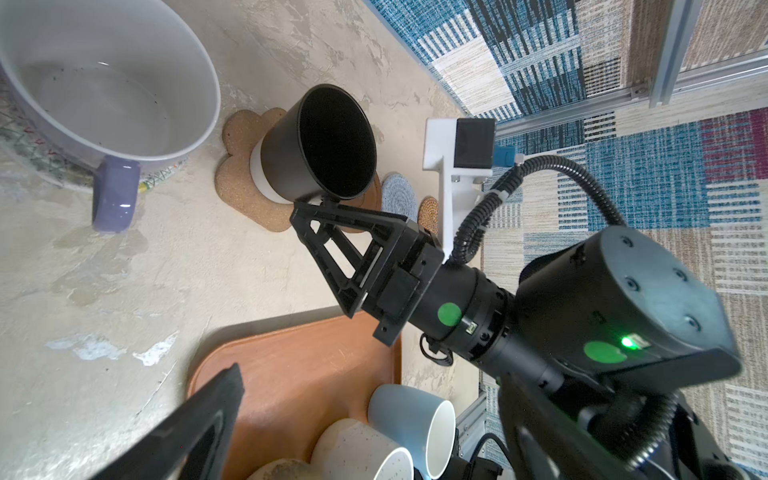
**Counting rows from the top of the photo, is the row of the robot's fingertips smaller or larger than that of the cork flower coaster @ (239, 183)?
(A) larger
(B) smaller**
A

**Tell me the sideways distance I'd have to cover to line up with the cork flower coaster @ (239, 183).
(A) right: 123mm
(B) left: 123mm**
B

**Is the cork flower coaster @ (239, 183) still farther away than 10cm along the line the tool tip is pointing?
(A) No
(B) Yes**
B

